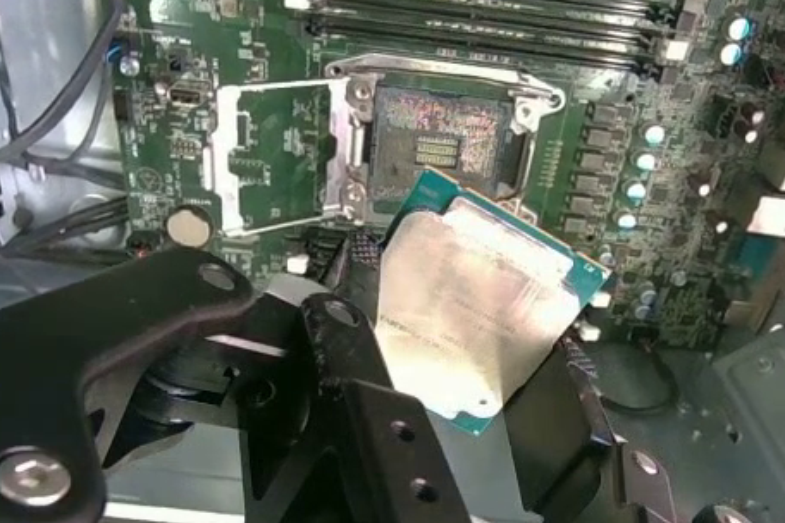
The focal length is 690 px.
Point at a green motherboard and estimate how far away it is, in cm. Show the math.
Pixel: (599, 95)
Edges: (123, 149), (761, 149)
Size in pixels = 761 - 123 = 638 px
True size ≈ 28.6 cm
Depth = focal length · true size / size in pixels = 690 · 28.6 / 638 = 30.9 cm
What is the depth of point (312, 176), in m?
0.315
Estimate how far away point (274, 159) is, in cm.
31.0
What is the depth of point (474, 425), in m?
0.160
